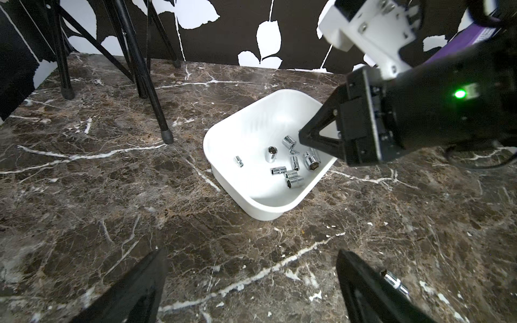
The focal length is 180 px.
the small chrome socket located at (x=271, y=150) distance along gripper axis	236 mm
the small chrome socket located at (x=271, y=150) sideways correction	Right by 33 mm
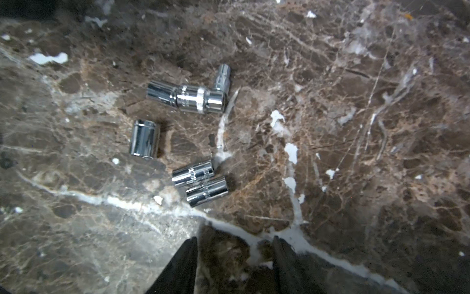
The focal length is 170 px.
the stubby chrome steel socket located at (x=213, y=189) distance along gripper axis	17 mm
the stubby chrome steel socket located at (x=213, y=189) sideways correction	Left by 13 mm
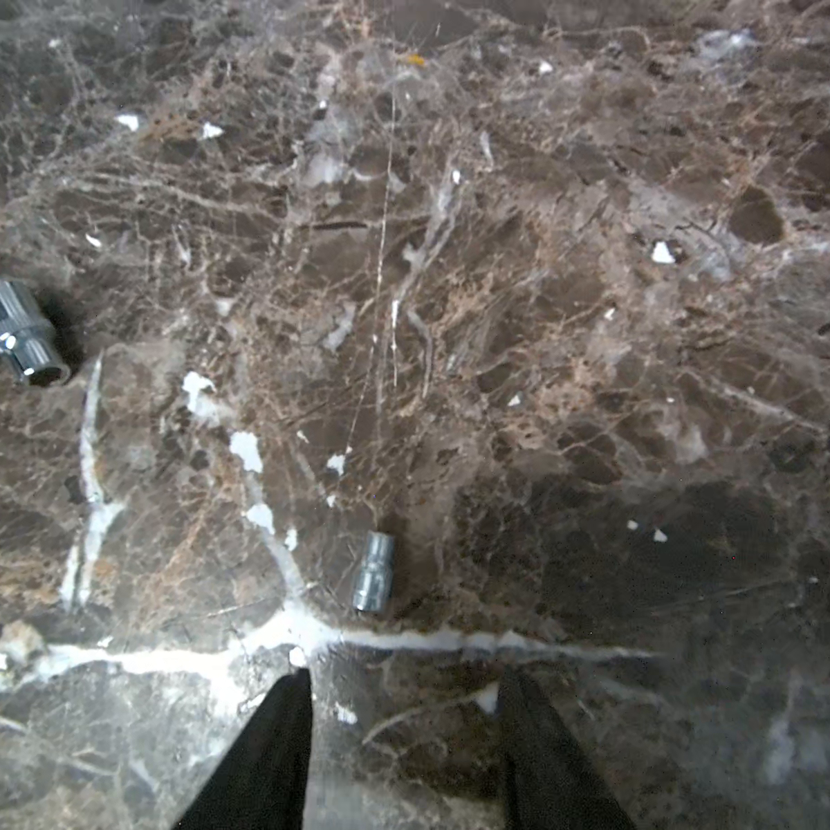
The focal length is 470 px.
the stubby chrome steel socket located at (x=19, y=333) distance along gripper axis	70 mm
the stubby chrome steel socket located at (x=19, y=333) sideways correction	Left by 112 mm
